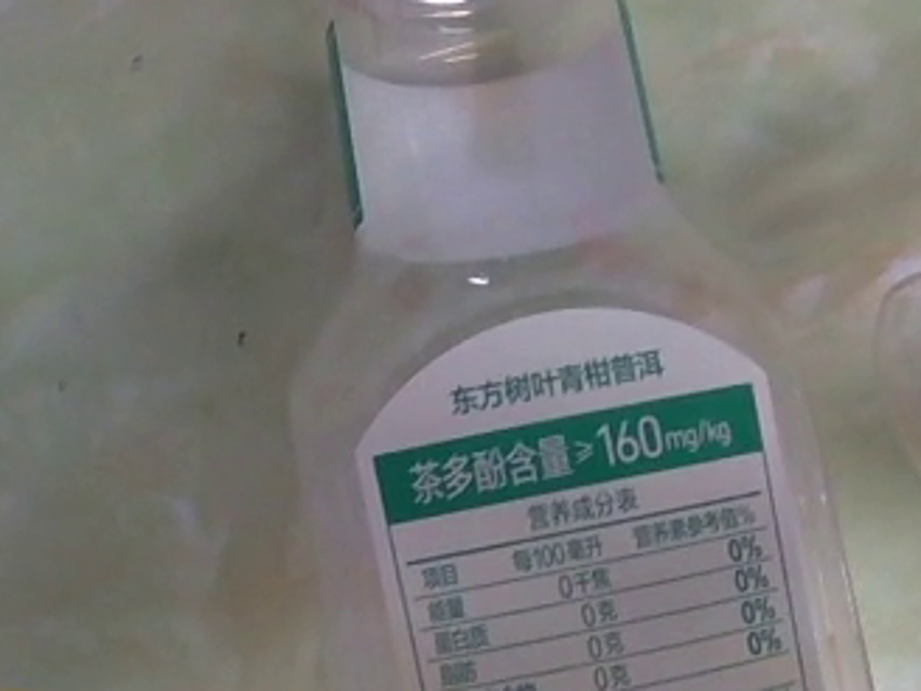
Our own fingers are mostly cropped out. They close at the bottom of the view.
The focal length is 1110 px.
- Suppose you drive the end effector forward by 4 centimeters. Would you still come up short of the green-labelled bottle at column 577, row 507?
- Nope
